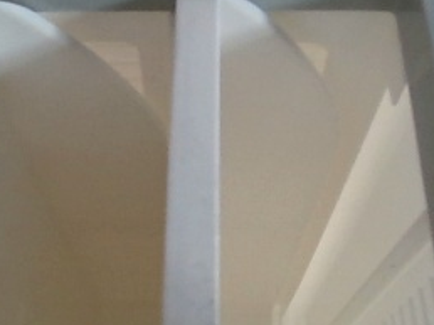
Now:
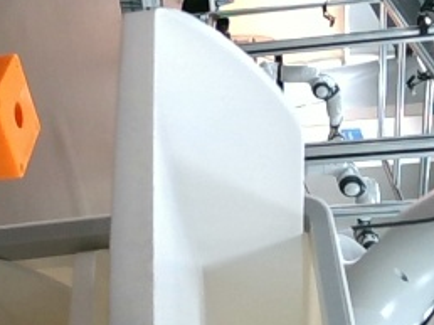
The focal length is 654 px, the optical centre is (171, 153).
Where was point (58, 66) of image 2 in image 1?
out of view
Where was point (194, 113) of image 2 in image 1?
out of view
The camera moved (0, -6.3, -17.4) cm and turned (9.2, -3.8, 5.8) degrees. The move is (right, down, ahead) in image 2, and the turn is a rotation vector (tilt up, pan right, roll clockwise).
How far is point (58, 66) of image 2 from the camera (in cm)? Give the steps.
Match in image 1: out of view, so can't triangulate
Depth by eye ≈ 86.6 cm
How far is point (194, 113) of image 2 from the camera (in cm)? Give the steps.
Match in image 1: out of view, so can't triangulate
Depth by eye ≈ 26.7 cm
